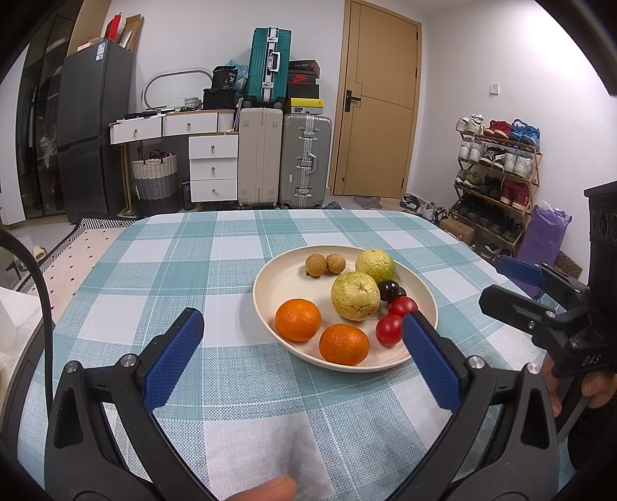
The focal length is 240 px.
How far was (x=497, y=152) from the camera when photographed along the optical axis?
126.4 centimetres

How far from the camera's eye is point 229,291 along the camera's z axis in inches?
11.53

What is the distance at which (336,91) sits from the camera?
1953 millimetres

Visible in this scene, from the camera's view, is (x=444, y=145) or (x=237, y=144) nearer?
(x=237, y=144)

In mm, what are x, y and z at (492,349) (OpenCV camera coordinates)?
(241, 137, 204)

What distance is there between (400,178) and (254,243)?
2.583 metres

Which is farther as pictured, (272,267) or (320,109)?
(320,109)

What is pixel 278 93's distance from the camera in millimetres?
1577

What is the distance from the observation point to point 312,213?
0.563 m

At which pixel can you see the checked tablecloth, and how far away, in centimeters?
[239, 385], 17.6 centimeters

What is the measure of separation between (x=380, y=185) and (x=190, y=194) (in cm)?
198.0

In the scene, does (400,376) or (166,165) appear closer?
(400,376)

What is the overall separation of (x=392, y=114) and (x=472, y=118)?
0.967 meters

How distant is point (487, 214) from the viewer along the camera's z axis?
150.3cm

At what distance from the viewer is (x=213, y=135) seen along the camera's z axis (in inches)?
59.82

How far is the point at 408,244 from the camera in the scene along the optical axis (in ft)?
1.503

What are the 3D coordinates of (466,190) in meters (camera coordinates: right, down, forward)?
(1.361, -0.427, 1.591)

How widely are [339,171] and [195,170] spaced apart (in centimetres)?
142.7
